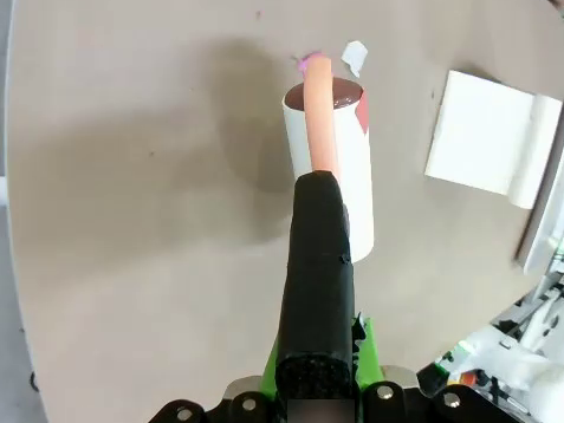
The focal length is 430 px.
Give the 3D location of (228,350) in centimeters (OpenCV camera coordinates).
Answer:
(-4.2, 10.8, 31.8)

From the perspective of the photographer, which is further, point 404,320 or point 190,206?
point 404,320

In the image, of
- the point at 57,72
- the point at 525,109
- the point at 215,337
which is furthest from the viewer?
the point at 525,109

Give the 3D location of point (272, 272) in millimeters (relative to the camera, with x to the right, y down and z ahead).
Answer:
(-7, 45, 313)

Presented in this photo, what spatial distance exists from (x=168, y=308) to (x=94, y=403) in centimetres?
8.9

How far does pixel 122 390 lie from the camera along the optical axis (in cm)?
26.5

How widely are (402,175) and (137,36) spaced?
26.1cm

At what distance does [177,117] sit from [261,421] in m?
0.168

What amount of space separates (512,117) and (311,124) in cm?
26.5

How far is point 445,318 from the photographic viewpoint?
60.8 centimetres

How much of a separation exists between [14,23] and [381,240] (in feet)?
1.111

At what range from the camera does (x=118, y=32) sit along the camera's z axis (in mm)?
180

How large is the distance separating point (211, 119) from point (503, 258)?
0.638m

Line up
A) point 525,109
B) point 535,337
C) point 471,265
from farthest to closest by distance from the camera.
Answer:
point 535,337
point 471,265
point 525,109

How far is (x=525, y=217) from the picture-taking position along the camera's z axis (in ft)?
2.260

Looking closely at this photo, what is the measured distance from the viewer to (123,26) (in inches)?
7.09

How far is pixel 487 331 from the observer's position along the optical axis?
1031mm

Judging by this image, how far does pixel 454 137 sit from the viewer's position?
1.224 feet

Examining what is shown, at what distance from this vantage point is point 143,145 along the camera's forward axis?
0.695ft

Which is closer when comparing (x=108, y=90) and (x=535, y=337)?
(x=108, y=90)

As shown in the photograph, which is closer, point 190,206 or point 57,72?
point 57,72

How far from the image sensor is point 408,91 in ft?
1.086

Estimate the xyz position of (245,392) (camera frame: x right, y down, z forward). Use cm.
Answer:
(-1.0, 4.8, 10.5)
